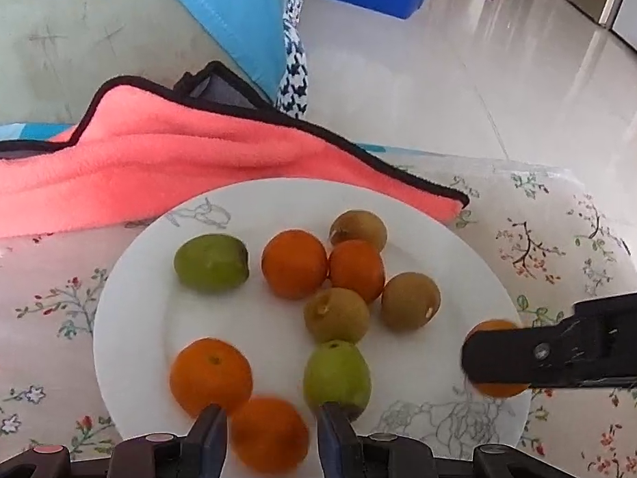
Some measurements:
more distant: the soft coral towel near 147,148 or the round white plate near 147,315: The soft coral towel
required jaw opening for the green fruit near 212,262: 35 mm
